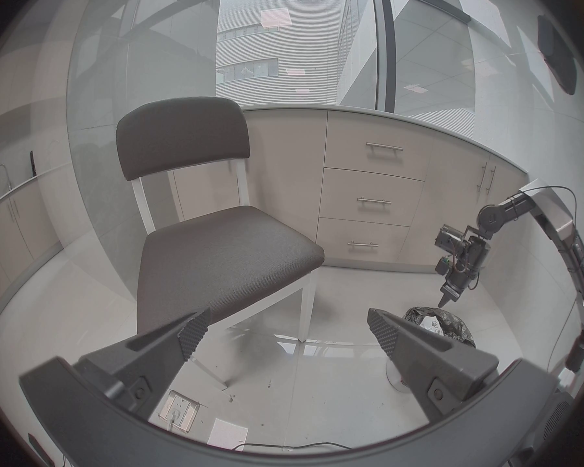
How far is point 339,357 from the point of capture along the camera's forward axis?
0.532 meters

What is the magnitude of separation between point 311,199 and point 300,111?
0.355 m

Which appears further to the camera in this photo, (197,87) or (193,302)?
(197,87)

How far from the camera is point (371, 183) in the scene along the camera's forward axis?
64.5cm

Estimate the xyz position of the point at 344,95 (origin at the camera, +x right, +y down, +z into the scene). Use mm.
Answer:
(358, -912, 896)

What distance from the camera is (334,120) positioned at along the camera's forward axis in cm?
54.2

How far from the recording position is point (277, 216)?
0.786m

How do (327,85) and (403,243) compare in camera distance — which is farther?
(327,85)

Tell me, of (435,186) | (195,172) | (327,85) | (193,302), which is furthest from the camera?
(327,85)

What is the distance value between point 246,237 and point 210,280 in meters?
0.144

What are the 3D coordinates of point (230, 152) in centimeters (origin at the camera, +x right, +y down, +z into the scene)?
(-19.1, -25.2, 47.2)

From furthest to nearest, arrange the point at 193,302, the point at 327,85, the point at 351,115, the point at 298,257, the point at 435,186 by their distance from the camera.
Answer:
the point at 327,85 → the point at 435,186 → the point at 351,115 → the point at 298,257 → the point at 193,302

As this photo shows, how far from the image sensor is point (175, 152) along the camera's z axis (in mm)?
369

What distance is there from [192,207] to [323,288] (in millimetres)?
814

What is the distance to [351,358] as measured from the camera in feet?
1.717

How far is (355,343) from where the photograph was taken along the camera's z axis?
57.6cm

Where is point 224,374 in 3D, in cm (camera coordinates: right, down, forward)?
(-22.7, 49.0, 45.2)

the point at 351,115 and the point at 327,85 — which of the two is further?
the point at 327,85

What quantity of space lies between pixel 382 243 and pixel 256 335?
0.711 meters

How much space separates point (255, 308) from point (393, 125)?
0.745 m

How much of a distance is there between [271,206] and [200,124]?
454mm

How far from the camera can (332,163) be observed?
2.060ft

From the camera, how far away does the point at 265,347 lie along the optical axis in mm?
561
